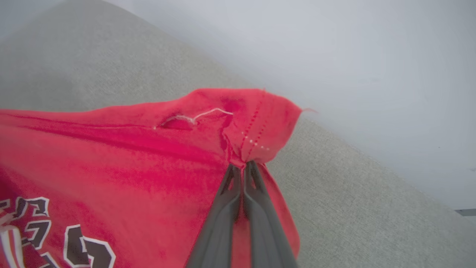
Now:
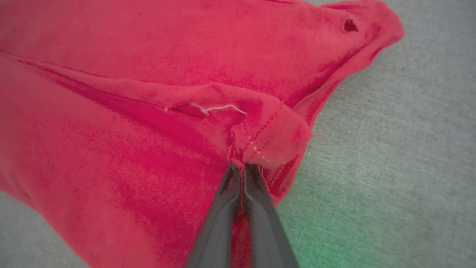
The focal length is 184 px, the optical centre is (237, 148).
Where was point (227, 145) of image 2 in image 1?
moved
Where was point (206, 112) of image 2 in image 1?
moved
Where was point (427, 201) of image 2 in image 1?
out of view
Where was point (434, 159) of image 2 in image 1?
out of view
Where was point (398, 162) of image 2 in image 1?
out of view
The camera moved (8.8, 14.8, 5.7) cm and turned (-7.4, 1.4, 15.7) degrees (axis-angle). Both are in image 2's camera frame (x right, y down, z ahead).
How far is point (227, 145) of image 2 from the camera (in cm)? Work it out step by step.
Match in image 1: it moved, so can't triangulate
Depth by eye ≈ 11.0 cm
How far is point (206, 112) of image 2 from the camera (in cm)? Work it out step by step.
Match in image 1: it moved, so can't triangulate
Depth by eye ≈ 11.7 cm
